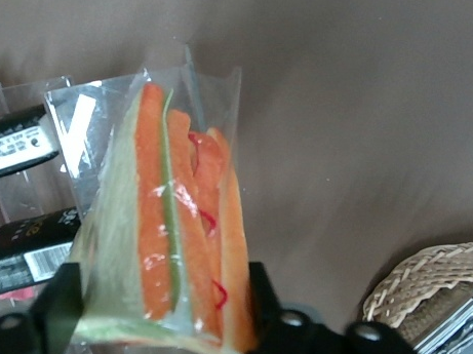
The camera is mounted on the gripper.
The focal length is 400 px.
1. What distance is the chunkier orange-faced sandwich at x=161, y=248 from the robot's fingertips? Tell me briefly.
From the fingertips, the distance to the chunkier orange-faced sandwich at x=161, y=248 comes to 0.026 m.
